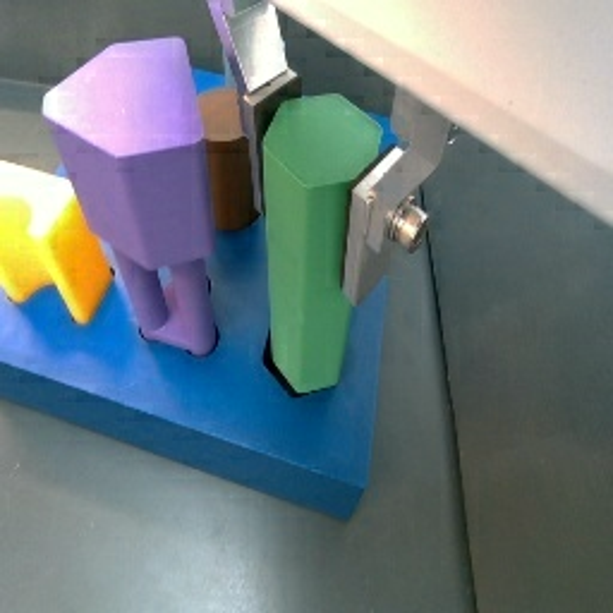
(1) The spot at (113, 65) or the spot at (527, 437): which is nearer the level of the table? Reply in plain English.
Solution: The one that's lower is the spot at (527, 437).
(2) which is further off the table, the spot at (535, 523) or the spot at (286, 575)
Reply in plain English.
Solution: The one that's higher is the spot at (535, 523).
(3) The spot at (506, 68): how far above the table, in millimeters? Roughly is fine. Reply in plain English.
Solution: The spot at (506, 68) is 195 millimetres above the table.
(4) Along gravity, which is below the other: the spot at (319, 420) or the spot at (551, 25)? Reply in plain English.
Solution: Of the spot at (319, 420) and the spot at (551, 25), the spot at (319, 420) is lower.
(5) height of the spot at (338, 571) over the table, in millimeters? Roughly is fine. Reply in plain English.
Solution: The spot at (338, 571) is 0 millimetres above the table.
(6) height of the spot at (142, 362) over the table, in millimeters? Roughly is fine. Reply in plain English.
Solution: The spot at (142, 362) is 50 millimetres above the table.
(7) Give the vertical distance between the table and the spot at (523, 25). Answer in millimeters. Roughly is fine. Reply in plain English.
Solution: Measured up from the table, the spot at (523, 25) is at 200 millimetres.
